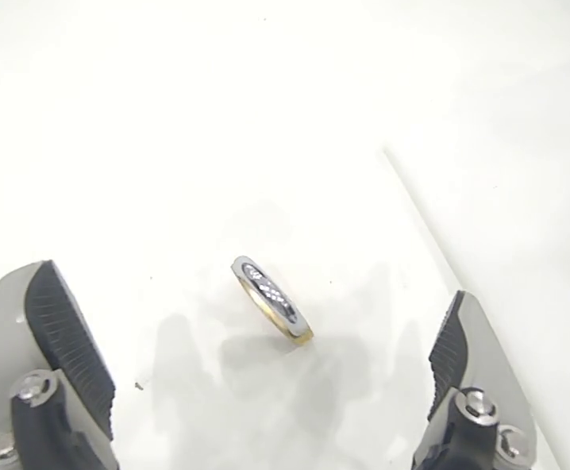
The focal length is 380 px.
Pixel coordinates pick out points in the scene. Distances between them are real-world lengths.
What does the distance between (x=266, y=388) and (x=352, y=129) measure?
5.64 inches

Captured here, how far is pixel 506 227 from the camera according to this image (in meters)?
0.19

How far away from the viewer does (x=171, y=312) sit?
0.618 ft

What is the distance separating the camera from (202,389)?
177 mm

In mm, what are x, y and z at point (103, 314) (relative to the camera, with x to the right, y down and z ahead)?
(-94, 41, 189)

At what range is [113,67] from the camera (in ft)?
0.76

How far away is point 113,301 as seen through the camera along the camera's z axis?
0.626 ft

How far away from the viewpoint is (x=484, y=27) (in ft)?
0.75

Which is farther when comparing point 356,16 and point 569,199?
point 356,16

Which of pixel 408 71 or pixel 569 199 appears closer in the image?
pixel 569 199

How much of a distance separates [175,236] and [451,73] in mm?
176

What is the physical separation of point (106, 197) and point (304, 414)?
0.509ft

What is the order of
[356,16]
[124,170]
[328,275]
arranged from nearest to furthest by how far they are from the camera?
[328,275] → [124,170] → [356,16]

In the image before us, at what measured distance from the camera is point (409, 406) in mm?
172

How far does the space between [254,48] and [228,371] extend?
18.3cm

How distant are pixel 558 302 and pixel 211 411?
0.577ft

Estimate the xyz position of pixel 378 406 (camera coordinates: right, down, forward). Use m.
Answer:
(0.044, 0.080, 0.172)

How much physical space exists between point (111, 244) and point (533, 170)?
0.23 metres

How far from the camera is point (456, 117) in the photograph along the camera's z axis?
0.21 metres

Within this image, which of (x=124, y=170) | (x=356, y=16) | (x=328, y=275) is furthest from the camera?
(x=356, y=16)

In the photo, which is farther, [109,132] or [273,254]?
[109,132]

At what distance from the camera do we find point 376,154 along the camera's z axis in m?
0.21

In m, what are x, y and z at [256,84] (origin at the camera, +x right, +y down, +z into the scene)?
(-0.017, -0.085, 0.224)
